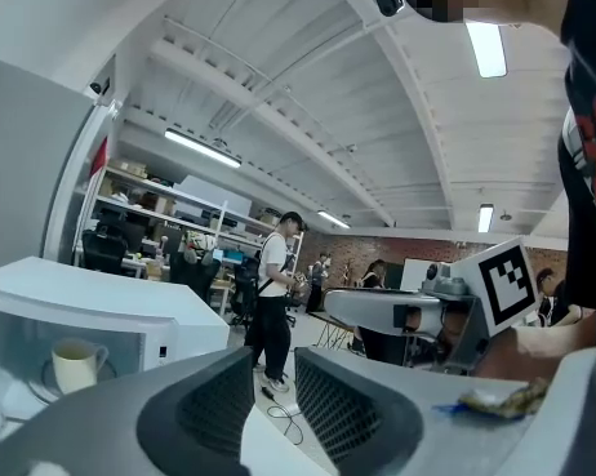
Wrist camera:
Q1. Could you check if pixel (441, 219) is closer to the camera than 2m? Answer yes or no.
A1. No.

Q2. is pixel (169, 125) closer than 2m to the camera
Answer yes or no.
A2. No.

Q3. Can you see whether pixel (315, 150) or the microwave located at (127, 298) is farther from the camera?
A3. I'd go with pixel (315, 150).

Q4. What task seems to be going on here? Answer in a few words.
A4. Handling a cup at a microwave

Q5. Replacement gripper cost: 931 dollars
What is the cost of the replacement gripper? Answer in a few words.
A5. 931 dollars

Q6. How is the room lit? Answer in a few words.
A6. By bright ceiling lights

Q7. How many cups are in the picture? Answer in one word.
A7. One

